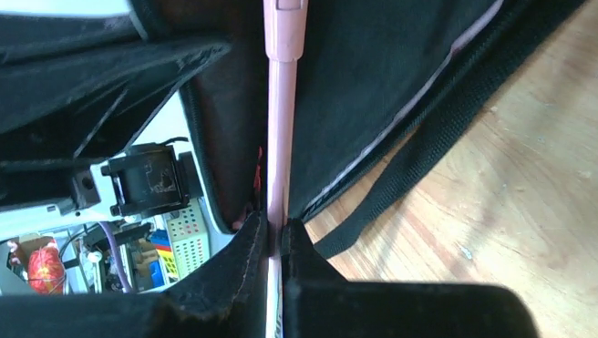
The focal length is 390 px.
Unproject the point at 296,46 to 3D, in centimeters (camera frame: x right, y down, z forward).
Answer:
(-0.1, -2.9, 9.3)

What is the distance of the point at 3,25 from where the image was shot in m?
0.125

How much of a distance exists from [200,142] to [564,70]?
0.149 meters

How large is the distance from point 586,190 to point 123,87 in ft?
0.533

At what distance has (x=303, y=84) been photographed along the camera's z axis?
0.221 meters

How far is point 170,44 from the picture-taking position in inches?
5.64

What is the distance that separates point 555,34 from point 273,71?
0.290ft

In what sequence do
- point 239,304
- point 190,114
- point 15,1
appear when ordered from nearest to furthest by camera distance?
point 239,304
point 190,114
point 15,1

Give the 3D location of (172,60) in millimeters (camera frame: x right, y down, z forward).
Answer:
(-48, -41, 148)

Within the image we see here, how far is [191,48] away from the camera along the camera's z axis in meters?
0.147

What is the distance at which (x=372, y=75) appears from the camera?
7.18 inches

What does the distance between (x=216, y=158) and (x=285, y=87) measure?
0.115 meters

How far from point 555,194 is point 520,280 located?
0.040 metres

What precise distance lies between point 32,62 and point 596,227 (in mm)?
187

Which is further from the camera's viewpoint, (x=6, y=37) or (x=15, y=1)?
(x=15, y=1)

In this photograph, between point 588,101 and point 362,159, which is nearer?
point 588,101

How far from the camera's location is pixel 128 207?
444mm

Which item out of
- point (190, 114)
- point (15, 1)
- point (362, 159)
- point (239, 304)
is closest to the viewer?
point (239, 304)

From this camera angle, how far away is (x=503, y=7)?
0.128 m

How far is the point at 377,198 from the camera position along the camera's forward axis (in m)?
0.222

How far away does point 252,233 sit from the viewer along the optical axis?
11.9 centimetres

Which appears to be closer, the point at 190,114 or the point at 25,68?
the point at 25,68

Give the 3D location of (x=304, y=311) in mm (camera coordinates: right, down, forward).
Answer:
(0, 12, 32)
